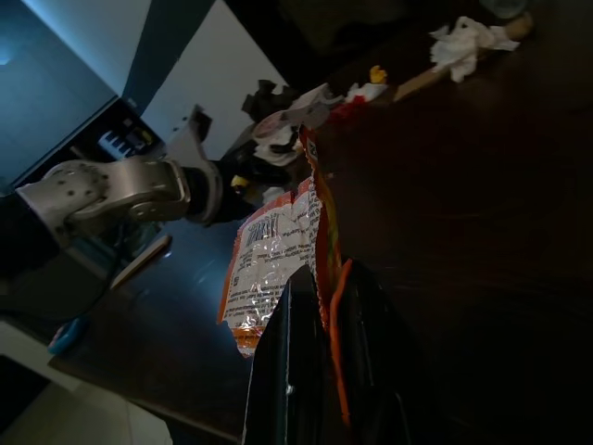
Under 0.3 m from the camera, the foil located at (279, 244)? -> yes
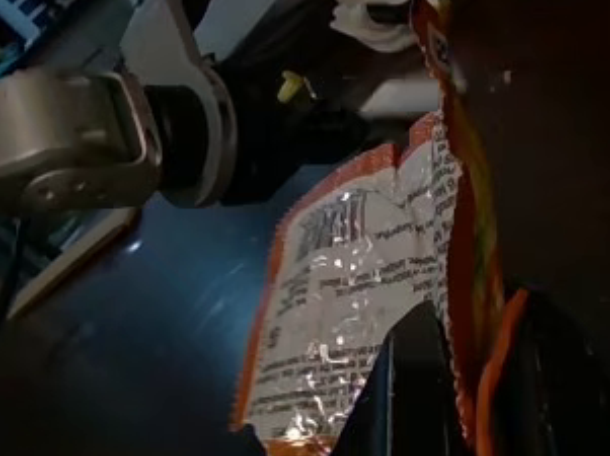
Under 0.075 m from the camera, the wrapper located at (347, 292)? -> no
